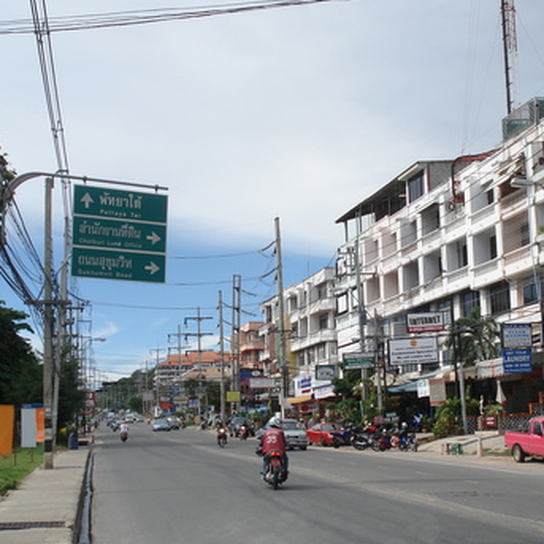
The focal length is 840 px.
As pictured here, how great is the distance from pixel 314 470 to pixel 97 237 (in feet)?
40.7

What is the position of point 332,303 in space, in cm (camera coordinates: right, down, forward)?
(507, 266, 7022)

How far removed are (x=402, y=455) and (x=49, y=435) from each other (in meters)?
14.6

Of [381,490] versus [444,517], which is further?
[381,490]

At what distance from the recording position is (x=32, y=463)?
35.8 meters

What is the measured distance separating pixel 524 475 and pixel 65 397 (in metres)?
44.7

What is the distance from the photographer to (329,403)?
6677 centimetres

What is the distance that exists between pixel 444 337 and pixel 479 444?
11.6 metres

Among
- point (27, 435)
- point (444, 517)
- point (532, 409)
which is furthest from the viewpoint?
point (532, 409)

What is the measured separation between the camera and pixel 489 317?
3980 centimetres

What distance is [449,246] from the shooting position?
46850mm

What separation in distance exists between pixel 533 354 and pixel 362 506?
23351 mm

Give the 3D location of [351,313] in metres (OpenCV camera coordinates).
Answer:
(5.85, 3.04, 61.57)

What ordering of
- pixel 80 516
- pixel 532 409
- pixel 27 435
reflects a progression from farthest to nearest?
pixel 532 409
pixel 27 435
pixel 80 516

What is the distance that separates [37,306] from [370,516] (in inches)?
732

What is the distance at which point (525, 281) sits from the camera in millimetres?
38803

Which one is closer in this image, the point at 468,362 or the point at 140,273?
the point at 140,273

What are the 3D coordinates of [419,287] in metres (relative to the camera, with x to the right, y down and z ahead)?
(8.97, 0.96, 50.49)

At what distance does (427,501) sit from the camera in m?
15.7

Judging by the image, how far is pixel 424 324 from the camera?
4062cm

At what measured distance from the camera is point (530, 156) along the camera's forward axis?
37.8 metres

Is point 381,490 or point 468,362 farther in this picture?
point 468,362

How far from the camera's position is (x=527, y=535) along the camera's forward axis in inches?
432
